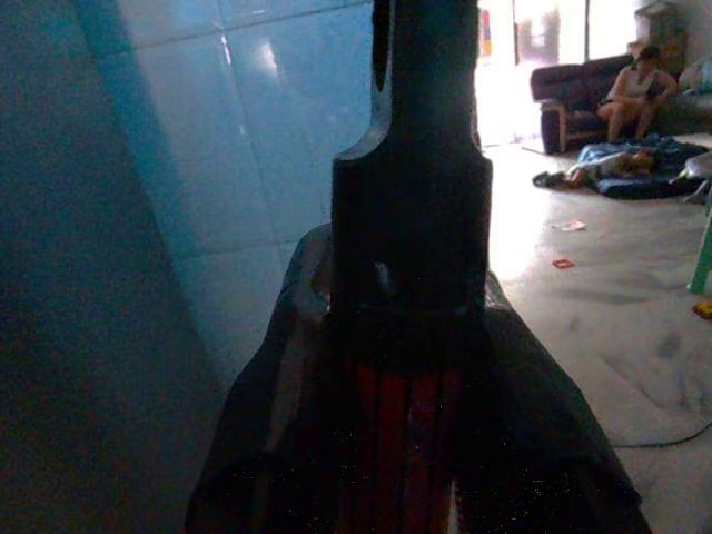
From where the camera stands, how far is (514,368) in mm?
61

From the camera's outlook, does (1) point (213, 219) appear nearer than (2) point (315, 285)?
No

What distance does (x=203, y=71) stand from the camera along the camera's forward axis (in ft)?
1.504

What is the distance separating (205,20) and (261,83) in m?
0.076

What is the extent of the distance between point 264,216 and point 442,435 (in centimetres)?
47.7

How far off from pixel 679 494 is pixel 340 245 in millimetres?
1144

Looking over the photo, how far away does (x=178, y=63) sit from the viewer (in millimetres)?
455

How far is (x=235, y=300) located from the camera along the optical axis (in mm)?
564

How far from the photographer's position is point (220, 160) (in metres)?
0.495

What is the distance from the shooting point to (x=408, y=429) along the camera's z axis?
0.218ft

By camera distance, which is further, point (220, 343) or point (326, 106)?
point (220, 343)

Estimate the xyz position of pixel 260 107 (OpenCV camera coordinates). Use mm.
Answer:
(-103, -165, 472)

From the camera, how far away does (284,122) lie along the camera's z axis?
1.568ft

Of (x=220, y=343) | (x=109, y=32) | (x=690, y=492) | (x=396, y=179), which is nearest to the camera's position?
(x=396, y=179)

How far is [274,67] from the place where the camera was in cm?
45.5

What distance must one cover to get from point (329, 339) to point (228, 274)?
0.509 meters

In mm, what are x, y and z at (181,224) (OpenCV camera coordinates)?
(-206, -48, 525)

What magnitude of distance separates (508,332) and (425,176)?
0.026 m

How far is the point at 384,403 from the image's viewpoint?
0.065 meters

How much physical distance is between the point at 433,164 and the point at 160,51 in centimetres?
48.7

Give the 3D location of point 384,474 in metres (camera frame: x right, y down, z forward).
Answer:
(0.004, 0.032, 0.070)

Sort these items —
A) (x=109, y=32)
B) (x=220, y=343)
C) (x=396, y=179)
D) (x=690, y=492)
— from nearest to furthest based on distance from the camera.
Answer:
(x=396, y=179)
(x=109, y=32)
(x=220, y=343)
(x=690, y=492)

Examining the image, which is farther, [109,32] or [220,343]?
[220,343]
